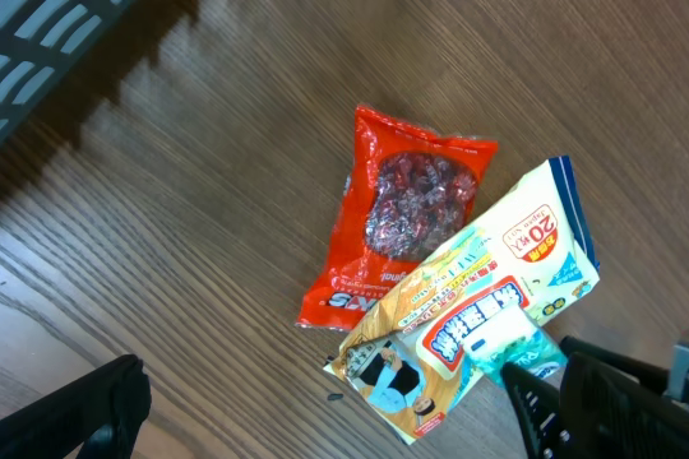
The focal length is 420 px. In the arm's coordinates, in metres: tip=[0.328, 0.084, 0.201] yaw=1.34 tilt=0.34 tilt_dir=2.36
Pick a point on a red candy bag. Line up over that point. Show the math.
Red candy bag: at (419, 170)
Where the gripper would land: (300, 228)
Error right in the image ≈ 0.077 m
Error up in the image ≈ 0.043 m
Image right, in the arm's axes = (cos(yaw), sin(yaw)) = (cos(1.34), sin(1.34)) = (0.229, 0.973)
Image up, in the arm's axes = (-sin(yaw), cos(yaw)) = (-0.973, 0.229)
Move = error right * image right + error up * image up = 0.077 * (0.229, 0.973) + 0.043 * (-0.973, 0.229) = (-0.024, 0.085) m
Goal = tip + move = (0.328, 0.084) + (-0.024, 0.085) = (0.304, 0.169) m
Distance to move = sqrt((-0.024)^2 + 0.085^2) = 0.088 m
Lined up to begin with (within 0.02 m)? 0.088 >= 0.02, so no
